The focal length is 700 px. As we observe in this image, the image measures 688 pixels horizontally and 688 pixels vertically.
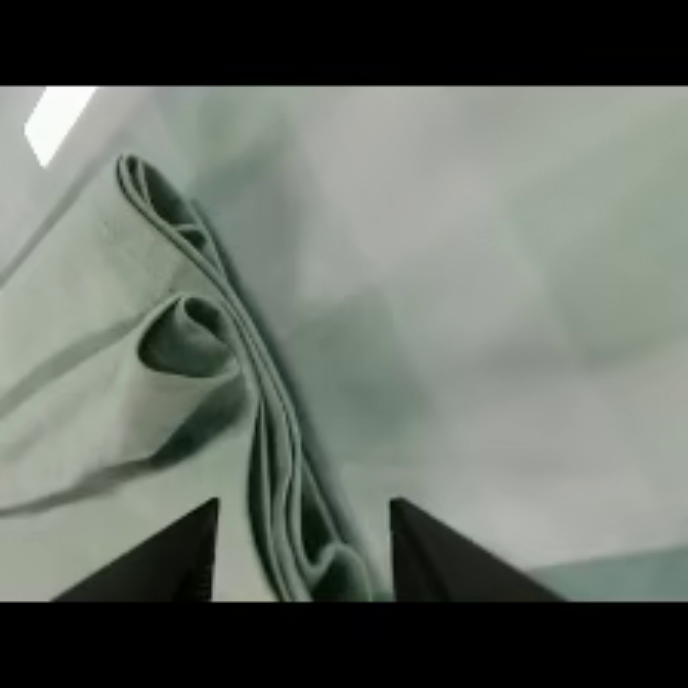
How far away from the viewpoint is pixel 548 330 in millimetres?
165

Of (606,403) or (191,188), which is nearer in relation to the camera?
(606,403)

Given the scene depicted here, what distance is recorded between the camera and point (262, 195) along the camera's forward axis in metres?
0.208

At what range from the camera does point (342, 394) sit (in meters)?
0.214

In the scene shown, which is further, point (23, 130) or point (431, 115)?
point (23, 130)

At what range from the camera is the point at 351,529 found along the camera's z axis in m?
0.227

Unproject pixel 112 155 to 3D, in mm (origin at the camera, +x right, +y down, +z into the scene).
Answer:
(-65, -79, 244)

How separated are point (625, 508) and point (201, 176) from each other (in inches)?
6.04

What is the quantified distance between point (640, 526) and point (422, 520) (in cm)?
5.1

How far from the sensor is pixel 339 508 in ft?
0.746

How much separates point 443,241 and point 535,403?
0.151 ft

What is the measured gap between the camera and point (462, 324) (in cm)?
17.9

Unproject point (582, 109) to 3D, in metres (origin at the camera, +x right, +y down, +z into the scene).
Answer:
(0.058, -0.056, 0.146)

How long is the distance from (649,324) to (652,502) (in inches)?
1.68

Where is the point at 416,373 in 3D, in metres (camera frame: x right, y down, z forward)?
(0.032, -0.003, 0.194)

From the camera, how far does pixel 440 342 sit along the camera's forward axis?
0.605ft

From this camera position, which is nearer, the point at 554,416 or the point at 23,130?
the point at 554,416

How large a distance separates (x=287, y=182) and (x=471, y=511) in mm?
107

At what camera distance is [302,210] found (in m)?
0.201

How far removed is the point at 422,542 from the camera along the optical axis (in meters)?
0.163
